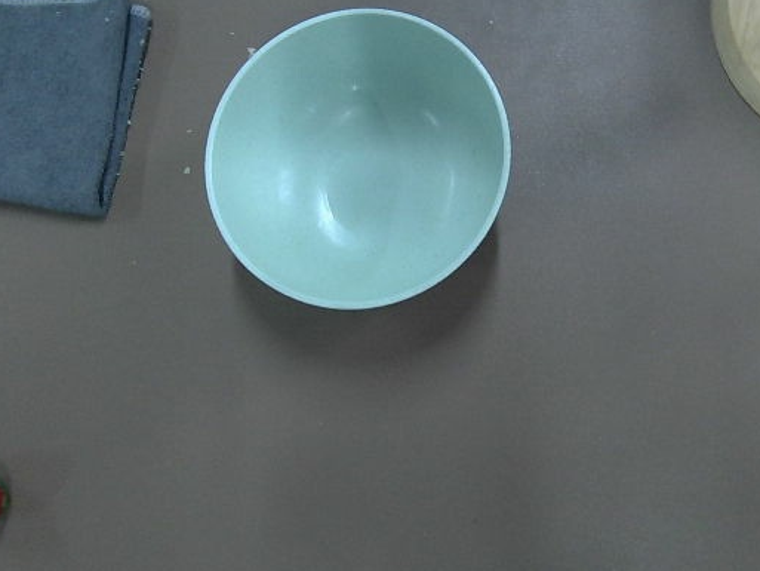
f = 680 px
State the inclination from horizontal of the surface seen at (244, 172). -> 62 degrees.
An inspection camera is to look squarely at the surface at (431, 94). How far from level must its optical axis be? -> 27 degrees.
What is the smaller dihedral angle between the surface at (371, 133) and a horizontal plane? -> 13 degrees.
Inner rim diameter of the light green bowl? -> 13 cm.
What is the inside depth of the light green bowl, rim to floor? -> 5 cm.
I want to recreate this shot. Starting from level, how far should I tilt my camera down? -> 77 degrees.
